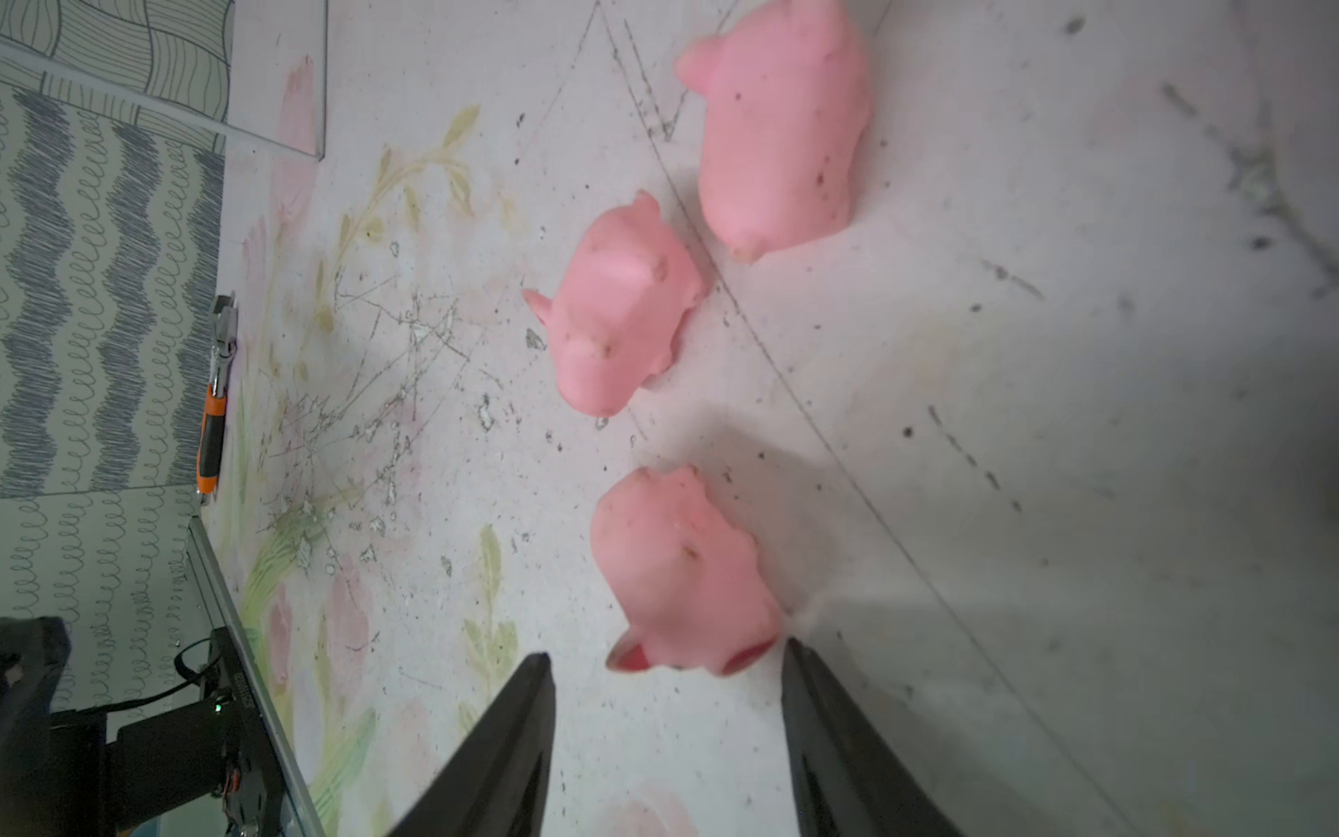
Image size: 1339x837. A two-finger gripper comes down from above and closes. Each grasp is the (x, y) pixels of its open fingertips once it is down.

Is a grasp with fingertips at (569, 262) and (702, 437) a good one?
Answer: Yes

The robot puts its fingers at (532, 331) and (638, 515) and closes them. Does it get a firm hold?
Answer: No

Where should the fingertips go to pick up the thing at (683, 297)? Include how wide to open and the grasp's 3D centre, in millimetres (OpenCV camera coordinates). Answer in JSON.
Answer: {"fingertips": [[610, 194], [743, 351]], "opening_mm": 61, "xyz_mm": [2, -34, 117]}

